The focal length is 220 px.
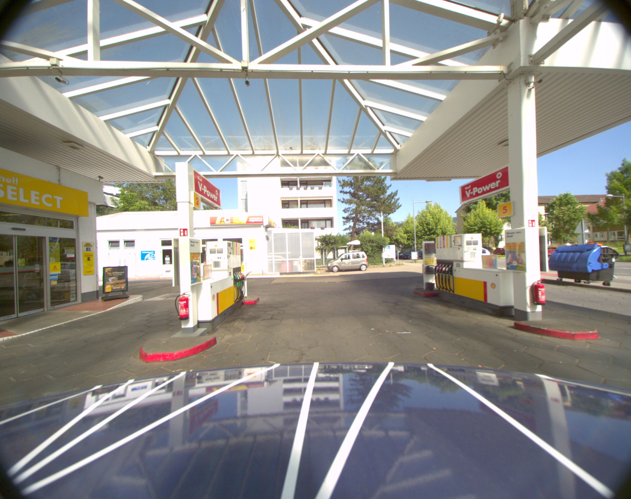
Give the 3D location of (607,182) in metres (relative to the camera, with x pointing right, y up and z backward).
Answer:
(48.64, 11.56, -37.00)

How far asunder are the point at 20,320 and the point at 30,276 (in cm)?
114

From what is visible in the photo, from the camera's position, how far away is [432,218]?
1233 inches

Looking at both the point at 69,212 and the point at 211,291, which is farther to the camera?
the point at 69,212

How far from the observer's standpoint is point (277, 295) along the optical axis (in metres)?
9.34

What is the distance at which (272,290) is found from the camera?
1053 cm

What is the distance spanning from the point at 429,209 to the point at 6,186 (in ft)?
119

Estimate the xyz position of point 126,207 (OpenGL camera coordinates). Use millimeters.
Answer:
(-24114, 5613, -28054)

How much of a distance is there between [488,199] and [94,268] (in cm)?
1227

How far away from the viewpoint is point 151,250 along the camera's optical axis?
15.8 metres

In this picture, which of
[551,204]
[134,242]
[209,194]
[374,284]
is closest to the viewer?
[209,194]

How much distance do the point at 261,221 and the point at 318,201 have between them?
1602cm

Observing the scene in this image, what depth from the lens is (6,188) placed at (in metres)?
5.28

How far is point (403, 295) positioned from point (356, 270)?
11.7 m

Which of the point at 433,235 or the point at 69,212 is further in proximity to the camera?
the point at 433,235

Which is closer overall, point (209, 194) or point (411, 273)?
point (209, 194)

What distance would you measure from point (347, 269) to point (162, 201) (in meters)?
33.9

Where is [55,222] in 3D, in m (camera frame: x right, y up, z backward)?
(-7.74, 0.86, -6.56)

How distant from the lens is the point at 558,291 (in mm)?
8079

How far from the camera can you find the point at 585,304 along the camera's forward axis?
630 centimetres

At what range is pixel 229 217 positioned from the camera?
51.7 ft

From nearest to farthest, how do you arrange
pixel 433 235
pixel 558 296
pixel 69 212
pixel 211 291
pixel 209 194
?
1. pixel 211 291
2. pixel 209 194
3. pixel 69 212
4. pixel 558 296
5. pixel 433 235

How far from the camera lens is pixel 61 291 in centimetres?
719
